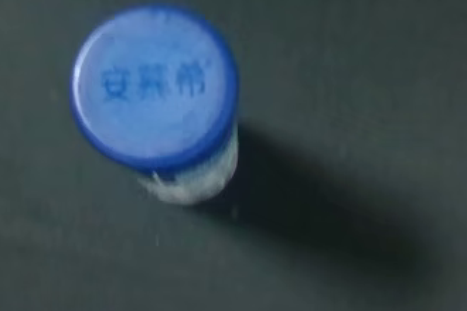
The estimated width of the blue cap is 4.8 cm.
